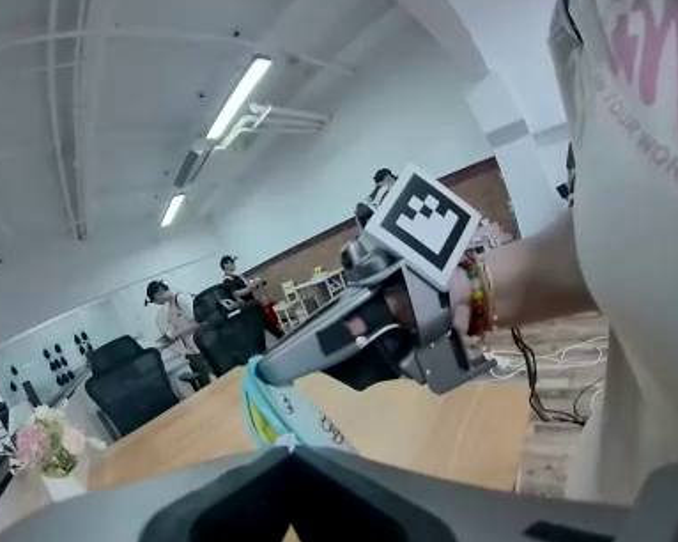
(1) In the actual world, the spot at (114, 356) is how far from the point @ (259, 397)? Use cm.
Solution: roughly 168 centimetres
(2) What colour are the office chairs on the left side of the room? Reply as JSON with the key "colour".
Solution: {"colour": "black"}
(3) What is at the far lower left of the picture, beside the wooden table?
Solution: a bunch of flowers
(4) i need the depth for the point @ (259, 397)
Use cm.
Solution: roughly 17 centimetres
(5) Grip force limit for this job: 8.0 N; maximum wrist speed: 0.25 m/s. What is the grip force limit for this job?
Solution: 8.0 N
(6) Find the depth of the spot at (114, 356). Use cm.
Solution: roughly 118 centimetres
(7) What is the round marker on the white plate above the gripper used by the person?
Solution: The marker is square, not round.
